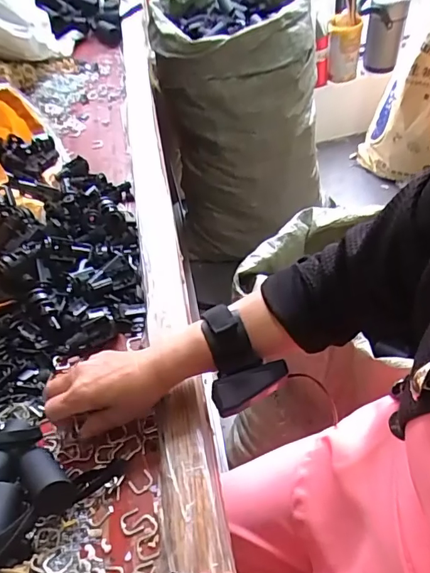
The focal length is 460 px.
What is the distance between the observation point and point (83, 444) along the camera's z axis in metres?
0.417

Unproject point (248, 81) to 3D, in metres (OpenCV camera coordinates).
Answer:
(0.077, -0.434, 1.086)

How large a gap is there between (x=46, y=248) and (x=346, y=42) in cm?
153.4

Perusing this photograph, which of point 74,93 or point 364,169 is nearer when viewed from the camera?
point 74,93

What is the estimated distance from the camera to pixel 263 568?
465 mm

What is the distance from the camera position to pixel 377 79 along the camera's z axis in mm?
1818

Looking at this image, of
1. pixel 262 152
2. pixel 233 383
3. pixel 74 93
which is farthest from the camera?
pixel 262 152

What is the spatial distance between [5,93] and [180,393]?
55.8 cm

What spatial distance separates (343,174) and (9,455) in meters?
1.588

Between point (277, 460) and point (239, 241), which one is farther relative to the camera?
point (239, 241)

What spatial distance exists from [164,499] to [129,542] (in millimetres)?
43

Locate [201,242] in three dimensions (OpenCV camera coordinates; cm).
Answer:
(-4.3, -13.3, 157.5)

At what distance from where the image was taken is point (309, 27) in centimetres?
112.2

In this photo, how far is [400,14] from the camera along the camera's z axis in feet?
5.631

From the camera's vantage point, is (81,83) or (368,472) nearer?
(368,472)

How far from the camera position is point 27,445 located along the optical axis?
392 mm

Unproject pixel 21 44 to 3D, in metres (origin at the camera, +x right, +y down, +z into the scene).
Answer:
(-0.363, -0.447, 0.980)

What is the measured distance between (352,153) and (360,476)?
168.5 centimetres

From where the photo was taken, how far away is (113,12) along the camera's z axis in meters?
1.119

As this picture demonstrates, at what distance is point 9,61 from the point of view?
3.281ft

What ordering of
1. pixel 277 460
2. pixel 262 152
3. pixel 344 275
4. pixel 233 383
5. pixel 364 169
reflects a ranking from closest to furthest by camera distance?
pixel 344 275 → pixel 233 383 → pixel 277 460 → pixel 262 152 → pixel 364 169

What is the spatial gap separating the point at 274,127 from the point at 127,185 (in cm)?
59.0

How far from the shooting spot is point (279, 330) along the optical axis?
0.406 metres
